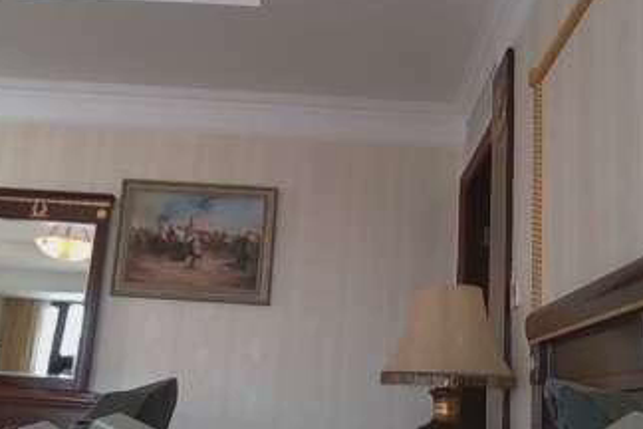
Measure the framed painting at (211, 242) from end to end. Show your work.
Actual span: about 77.2 cm
Edge pixels: (119, 236), (272, 246)
Span in the image = sqrt((272 - 119)^2 + (246 - 236)^2) = 153 px
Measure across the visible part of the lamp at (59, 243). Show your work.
Actual span: about 27.9 cm
Edge pixels: (36, 243), (92, 243)
Span in the image = 92 - 36 = 56 px
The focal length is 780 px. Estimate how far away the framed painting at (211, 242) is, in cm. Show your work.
Depth = focal length * actual span / span in the image = 780 * 77.2 / 153 = 393.6 cm
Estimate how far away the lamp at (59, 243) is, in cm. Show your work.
Depth = focal length * actual span / span in the image = 780 * 27.9 / 56 = 388.6 cm
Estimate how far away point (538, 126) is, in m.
2.40
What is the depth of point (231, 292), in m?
3.85
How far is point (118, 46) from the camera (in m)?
3.64
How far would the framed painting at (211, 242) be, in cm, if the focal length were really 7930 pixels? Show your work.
Depth = focal length * actual span / span in the image = 7930 * 77.2 / 153 = 4001.3 cm
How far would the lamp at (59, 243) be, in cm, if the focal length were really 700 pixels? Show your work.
Depth = focal length * actual span / span in the image = 700 * 27.9 / 56 = 348.8 cm
